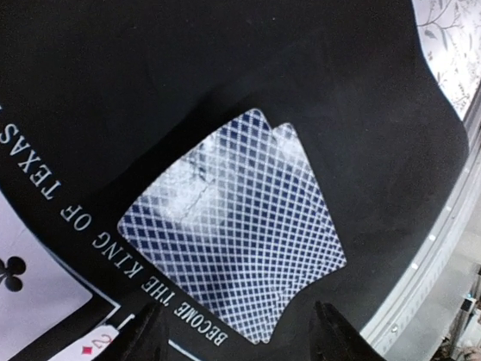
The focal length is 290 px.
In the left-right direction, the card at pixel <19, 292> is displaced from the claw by 0.078 m to the left.
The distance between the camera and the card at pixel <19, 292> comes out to 0.078 m.
